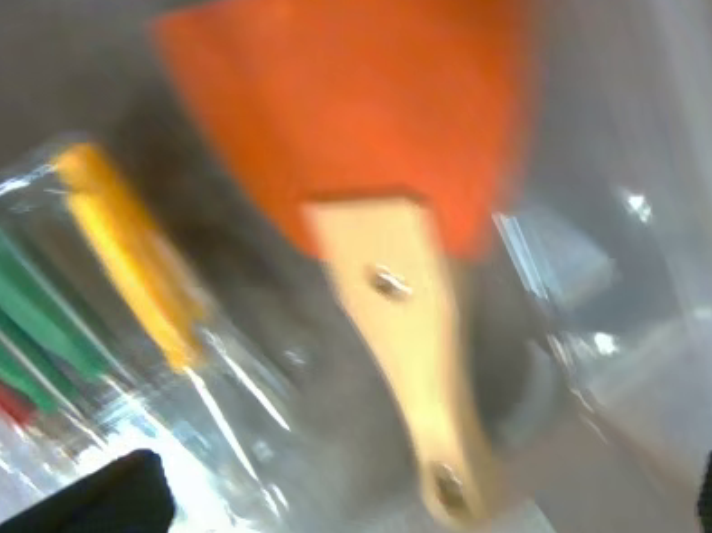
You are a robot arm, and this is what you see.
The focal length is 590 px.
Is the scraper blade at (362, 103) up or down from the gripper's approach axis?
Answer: up
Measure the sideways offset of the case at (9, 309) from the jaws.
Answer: 12 cm to the left
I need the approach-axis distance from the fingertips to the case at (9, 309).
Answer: 7 cm
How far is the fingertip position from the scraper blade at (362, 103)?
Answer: 9 cm
